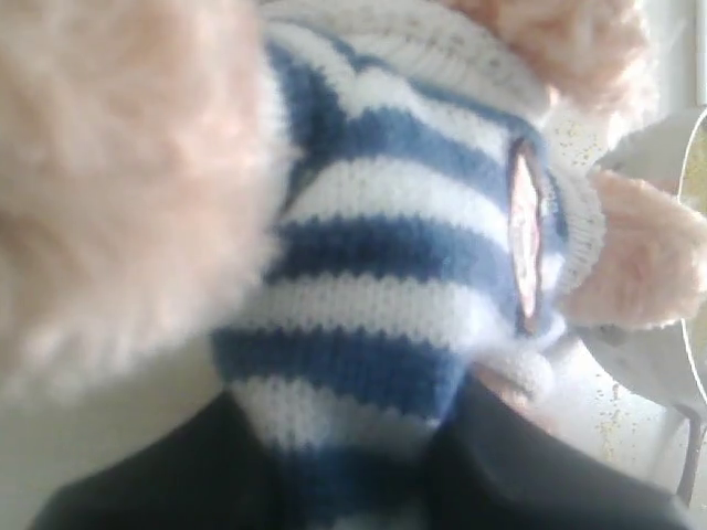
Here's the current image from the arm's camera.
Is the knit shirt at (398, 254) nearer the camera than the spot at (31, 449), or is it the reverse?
knit shirt at (398, 254)
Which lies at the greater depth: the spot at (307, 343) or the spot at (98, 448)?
spot at (98, 448)
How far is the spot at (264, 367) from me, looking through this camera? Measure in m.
0.081
